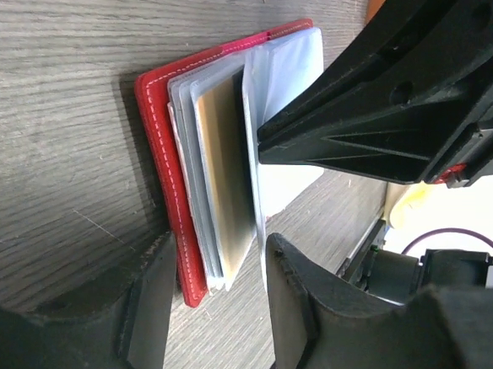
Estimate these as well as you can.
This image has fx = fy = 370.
Quick one: lateral offset from the jaws to the wallet at pixel (194, 141)? A rough figure will do. Spell it out.
Answer:
Left by one centimetre.
Give the distance from the end effector fingertips to the red card holder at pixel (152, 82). A rough figure will do. Spell it out.
Answer:
Seven centimetres.
Along the line the hand is pointing, how far ahead of the fingertips does the wallet at pixel (194, 141) lie? A rough figure will do. Spell it out.
Answer:
Two centimetres.
